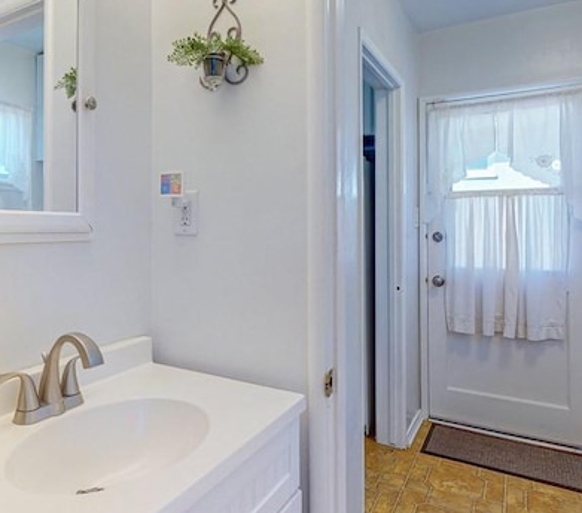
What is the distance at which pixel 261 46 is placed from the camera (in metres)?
1.17

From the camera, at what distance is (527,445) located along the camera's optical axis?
2.88m

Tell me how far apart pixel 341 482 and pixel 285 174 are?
2.60ft

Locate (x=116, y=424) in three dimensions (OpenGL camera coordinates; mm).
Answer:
(-404, -384, -1061)

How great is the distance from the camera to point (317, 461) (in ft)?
3.90

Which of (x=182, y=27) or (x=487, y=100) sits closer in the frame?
(x=182, y=27)

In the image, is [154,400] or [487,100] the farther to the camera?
[487,100]

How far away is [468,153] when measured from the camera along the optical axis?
9.74 ft

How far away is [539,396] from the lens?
2.91 meters

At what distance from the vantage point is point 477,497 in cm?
231

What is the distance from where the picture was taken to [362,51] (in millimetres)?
1987

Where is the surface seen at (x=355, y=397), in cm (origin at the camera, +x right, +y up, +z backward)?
(25, -56, -194)

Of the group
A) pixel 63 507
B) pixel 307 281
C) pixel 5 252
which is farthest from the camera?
pixel 307 281

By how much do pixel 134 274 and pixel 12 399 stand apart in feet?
1.52

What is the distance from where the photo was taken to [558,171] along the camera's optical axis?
2.78 m

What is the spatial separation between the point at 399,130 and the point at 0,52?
2.10 metres

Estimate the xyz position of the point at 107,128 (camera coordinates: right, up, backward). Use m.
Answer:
(-0.50, 0.35, -1.20)

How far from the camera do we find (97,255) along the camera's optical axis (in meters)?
1.19

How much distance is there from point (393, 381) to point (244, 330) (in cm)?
167

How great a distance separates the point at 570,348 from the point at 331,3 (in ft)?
8.23

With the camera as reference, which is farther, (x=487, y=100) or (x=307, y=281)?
(x=487, y=100)

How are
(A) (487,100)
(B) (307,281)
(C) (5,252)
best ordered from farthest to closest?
(A) (487,100) > (B) (307,281) > (C) (5,252)

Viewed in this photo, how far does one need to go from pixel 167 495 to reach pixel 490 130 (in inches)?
112
